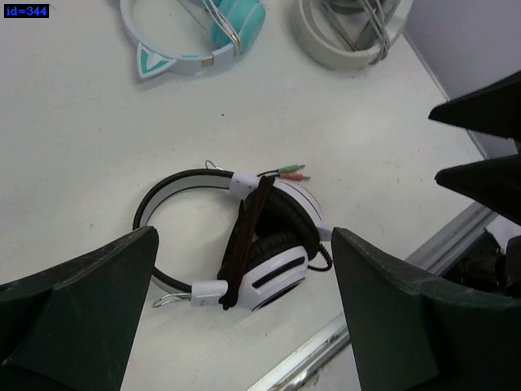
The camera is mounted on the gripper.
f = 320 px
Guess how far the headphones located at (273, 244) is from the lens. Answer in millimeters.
312 mm
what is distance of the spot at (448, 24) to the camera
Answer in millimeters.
631 mm
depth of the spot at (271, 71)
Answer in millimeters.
499 mm
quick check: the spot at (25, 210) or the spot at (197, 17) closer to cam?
the spot at (25, 210)
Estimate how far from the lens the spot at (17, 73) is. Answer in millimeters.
370 mm
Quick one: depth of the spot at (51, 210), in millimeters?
342 mm
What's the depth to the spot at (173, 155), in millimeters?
407 mm
